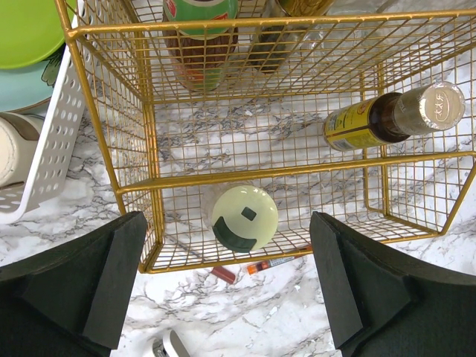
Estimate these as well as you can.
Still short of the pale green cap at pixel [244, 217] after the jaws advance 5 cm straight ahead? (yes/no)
no
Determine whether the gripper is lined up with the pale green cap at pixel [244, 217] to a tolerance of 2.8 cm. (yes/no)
no
